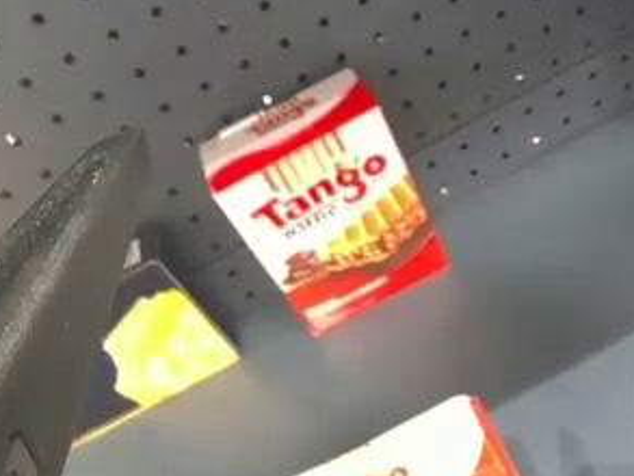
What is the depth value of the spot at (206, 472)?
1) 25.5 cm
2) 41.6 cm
2
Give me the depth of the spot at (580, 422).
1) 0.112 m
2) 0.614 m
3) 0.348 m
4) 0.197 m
3
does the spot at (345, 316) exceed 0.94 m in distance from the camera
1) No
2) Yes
1
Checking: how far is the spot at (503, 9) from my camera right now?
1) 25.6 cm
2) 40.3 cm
2
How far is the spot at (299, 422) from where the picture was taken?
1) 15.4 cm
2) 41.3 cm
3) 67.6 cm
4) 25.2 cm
2
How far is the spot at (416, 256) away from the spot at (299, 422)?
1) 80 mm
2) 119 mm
2
